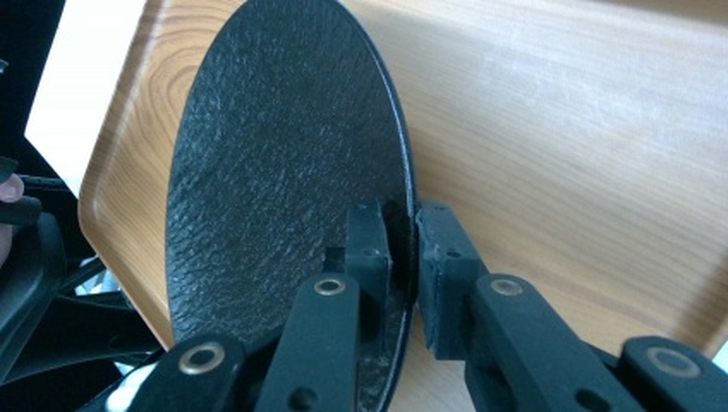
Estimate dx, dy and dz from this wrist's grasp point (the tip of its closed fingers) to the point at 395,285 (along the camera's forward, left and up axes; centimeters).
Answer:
(-1.1, 0.0, -1.3)

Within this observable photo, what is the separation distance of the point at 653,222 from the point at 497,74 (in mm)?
78

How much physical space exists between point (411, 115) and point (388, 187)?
7.0 cm

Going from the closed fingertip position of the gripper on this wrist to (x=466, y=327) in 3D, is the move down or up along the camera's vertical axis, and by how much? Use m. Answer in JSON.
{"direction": "down", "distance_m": 0.017}

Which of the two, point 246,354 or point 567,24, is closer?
point 246,354

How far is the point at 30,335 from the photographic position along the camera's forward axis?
336mm

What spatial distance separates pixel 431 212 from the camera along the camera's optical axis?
10.1 cm

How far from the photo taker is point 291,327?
0.062 m

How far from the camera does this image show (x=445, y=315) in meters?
0.080

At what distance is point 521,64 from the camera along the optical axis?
5.84 inches

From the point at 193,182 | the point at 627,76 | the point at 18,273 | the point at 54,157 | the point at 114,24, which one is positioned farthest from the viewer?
the point at 54,157

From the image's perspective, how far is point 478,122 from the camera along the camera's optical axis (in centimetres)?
15.5

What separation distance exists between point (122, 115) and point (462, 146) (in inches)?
11.34

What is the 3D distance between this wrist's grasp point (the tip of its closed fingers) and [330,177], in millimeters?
40

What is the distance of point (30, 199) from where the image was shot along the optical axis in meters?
0.299

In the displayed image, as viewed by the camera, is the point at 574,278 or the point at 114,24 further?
the point at 114,24

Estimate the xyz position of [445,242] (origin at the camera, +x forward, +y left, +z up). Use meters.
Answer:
(0.084, -0.019, -0.008)

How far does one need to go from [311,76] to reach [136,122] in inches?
8.56

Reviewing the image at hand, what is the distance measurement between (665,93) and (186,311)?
0.752ft

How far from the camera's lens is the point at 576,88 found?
5.41 inches

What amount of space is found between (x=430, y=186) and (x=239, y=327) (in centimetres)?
10.9

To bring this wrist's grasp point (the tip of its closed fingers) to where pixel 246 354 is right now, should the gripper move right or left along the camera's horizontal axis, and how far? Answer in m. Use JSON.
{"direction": "left", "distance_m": 0.028}

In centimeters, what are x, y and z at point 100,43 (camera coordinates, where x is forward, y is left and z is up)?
(34.4, 24.4, 15.2)

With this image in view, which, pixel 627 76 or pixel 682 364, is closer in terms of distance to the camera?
pixel 682 364

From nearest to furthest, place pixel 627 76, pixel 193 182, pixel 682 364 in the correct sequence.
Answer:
1. pixel 682 364
2. pixel 627 76
3. pixel 193 182

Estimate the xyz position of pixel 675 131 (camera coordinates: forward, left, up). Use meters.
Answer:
(0.121, -0.103, 0.025)

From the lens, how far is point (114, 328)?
456 millimetres
